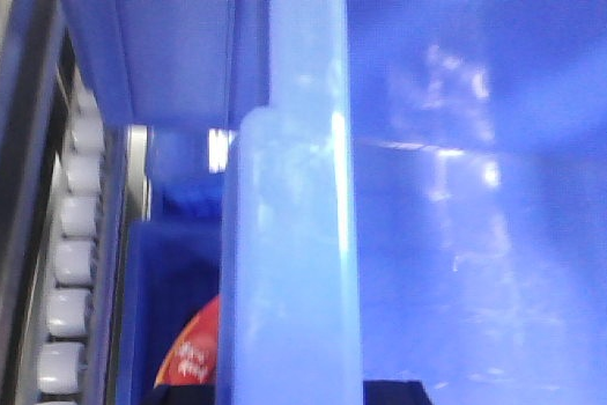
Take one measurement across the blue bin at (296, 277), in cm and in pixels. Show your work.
Real size ≈ 2.1 cm
Edge pixels: (224, 280), (358, 276)
Size in the image = √((358 - 224)² + (280 - 276)²) = 134 px
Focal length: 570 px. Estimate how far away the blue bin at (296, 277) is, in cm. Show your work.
Distance from the camera = focal length · real size / size in the image = 570 · 2.1 / 134 = 8.9 cm
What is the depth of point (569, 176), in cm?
32.1
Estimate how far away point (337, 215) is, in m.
0.09
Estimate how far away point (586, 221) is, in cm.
31.4
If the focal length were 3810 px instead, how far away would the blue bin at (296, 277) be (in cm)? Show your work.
Distance from the camera = focal length · real size / size in the image = 3810 · 2.1 / 134 = 59.7 cm
